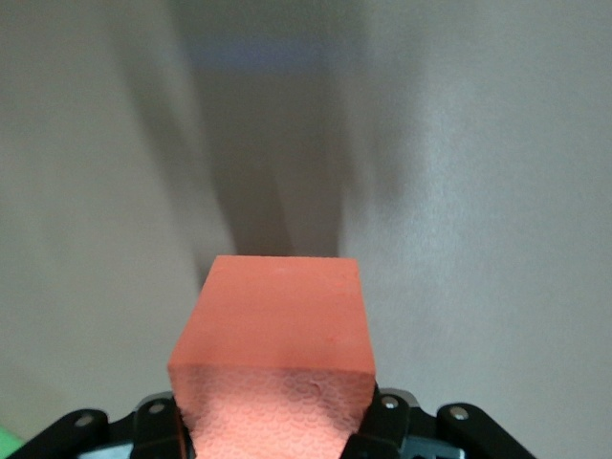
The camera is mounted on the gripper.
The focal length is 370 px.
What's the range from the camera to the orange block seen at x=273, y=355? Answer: Approximately 102 millimetres.
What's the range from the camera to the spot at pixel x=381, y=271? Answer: Approximately 217 millimetres.
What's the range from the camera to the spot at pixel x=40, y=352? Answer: Approximately 292 millimetres.
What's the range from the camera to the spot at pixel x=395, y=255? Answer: Approximately 212 millimetres.
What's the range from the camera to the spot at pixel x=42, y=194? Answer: Approximately 229 millimetres.
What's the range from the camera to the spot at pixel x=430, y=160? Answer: Approximately 186 millimetres.
